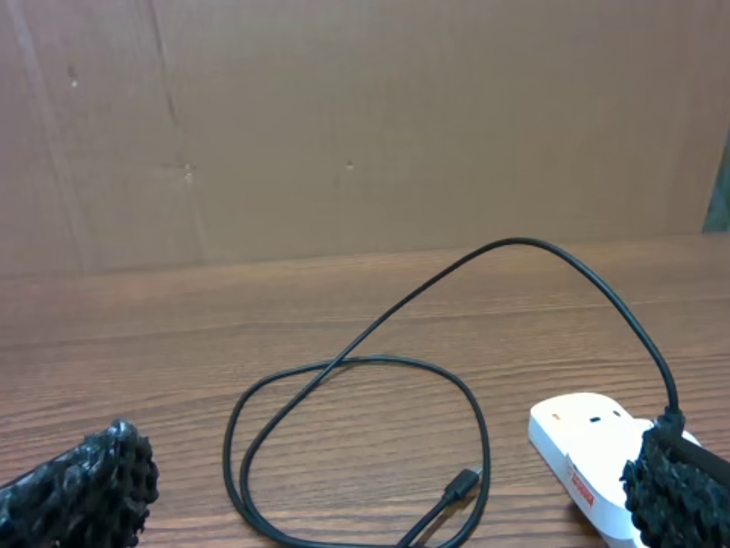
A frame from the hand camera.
- the white adapter @ x=583, y=431 lateral position vs fingertips: 11.8 centimeters right
- fingertip plane to the white adapter @ x=583, y=431: 17.4 centimeters
